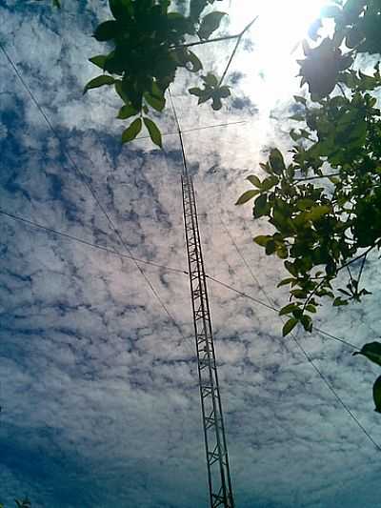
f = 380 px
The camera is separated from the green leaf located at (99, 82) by 86 cm.
